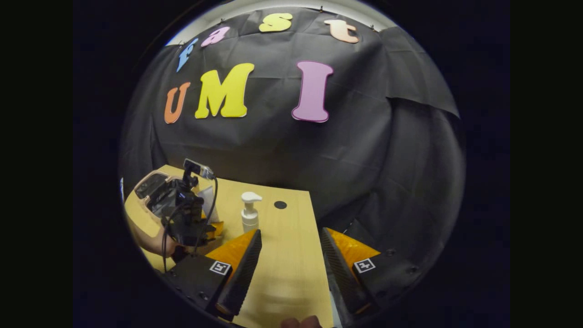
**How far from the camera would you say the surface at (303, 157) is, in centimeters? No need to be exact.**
About 72 centimeters

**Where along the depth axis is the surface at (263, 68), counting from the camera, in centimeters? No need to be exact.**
About 51 centimeters

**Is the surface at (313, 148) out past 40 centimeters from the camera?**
Yep

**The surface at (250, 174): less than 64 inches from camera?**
Yep

